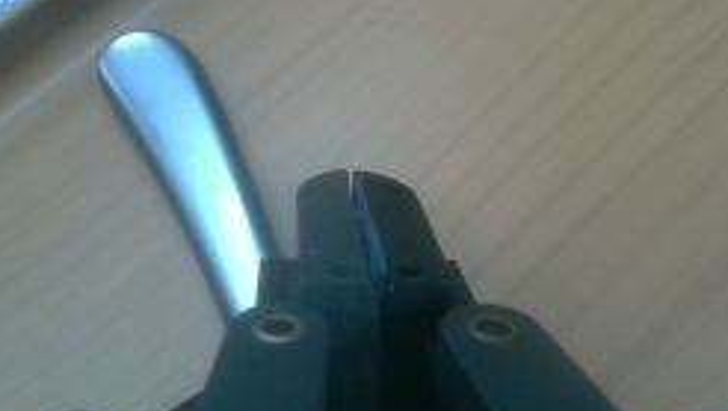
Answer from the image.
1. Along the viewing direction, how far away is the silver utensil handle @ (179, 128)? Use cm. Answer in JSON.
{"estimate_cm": 10.6}
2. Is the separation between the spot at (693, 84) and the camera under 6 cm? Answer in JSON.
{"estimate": false}
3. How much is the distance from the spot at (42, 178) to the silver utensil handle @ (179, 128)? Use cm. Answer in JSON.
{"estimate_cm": 3.1}
